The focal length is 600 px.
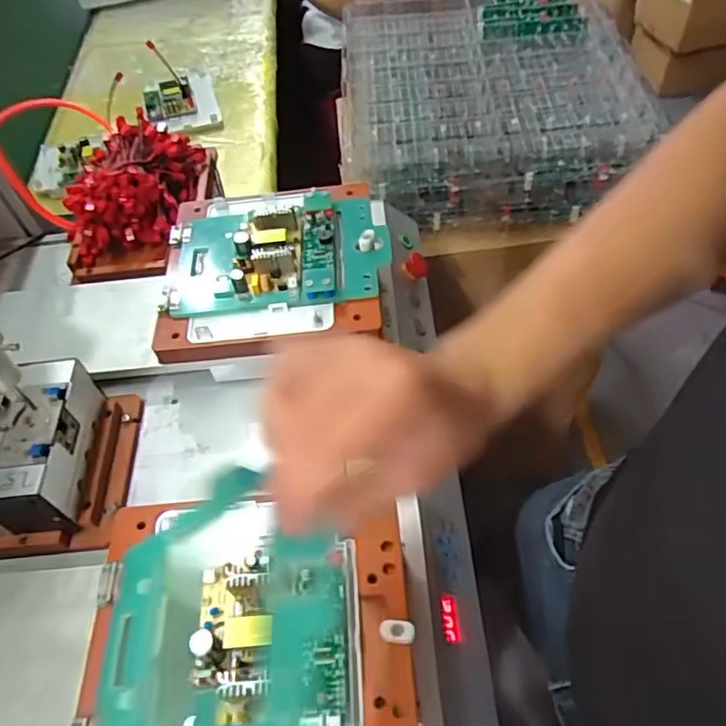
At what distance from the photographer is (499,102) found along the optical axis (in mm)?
782

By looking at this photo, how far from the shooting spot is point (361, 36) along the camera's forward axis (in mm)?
862

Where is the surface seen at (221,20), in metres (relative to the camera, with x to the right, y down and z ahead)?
(-0.306, -0.739, 1.302)

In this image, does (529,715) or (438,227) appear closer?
(438,227)

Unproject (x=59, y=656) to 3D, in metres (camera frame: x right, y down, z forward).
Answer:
(-0.208, 0.201, 0.413)

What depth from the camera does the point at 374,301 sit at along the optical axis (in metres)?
0.523

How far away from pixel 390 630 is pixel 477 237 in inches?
22.75

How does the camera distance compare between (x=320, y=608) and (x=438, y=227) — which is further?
(x=438, y=227)

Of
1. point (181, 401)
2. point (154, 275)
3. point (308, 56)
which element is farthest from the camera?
point (308, 56)

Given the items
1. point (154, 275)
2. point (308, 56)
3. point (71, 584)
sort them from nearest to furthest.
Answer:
point (71, 584), point (154, 275), point (308, 56)

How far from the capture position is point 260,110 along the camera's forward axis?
108.6 centimetres

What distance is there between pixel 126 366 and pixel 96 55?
36.38 inches

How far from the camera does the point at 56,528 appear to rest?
468 millimetres

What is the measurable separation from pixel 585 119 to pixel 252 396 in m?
0.537

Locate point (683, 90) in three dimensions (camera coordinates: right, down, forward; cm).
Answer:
(119.2, -101.3, 224.0)

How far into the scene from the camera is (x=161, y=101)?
42.28 inches

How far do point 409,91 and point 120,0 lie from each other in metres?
0.873

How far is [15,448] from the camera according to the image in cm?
44.4

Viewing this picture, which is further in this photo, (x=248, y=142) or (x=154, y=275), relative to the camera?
(x=248, y=142)

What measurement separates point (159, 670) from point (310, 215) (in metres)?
0.401

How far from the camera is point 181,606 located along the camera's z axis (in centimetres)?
38.7

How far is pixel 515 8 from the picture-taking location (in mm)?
865

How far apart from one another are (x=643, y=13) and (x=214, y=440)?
2409 millimetres
